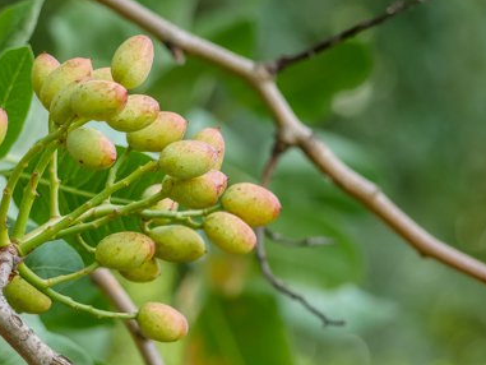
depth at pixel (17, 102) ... 54.0cm
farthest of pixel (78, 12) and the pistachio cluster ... pixel (78, 12)
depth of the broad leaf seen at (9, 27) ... 58.3cm
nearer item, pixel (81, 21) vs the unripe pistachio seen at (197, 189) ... the unripe pistachio seen at (197, 189)
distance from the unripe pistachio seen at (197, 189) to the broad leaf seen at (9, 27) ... 12.6cm
